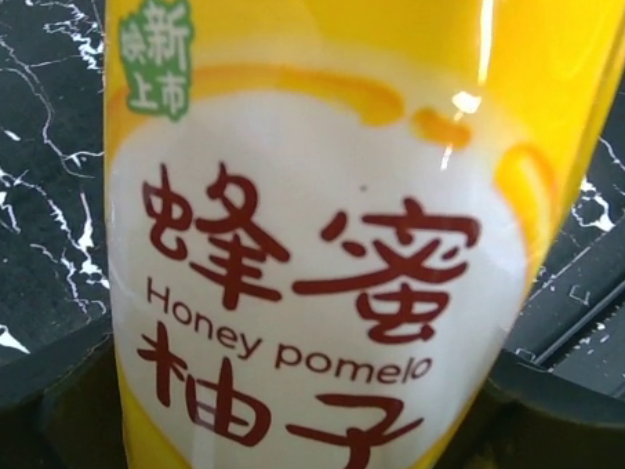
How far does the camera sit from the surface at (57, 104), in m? about 0.327 meters
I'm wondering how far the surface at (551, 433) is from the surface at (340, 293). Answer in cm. about 3.0 centimeters
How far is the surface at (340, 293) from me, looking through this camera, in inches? about 2.6 inches
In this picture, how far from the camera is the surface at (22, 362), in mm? about 90 millimeters
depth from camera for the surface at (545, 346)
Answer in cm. about 36.7 centimeters
